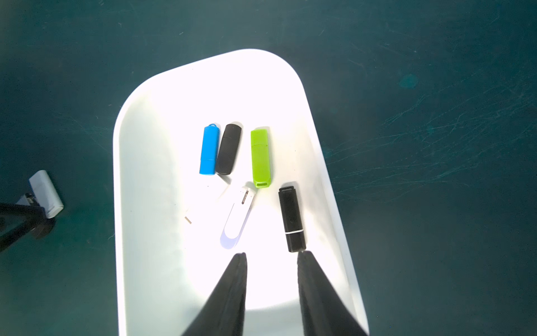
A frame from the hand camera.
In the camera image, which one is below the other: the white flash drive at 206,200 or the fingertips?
the fingertips
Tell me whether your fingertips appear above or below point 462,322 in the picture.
above
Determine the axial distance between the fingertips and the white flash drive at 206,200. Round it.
~0.11 meters
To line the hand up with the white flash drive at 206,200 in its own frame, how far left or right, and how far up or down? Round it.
0.07 meters left; 0.04 meters down
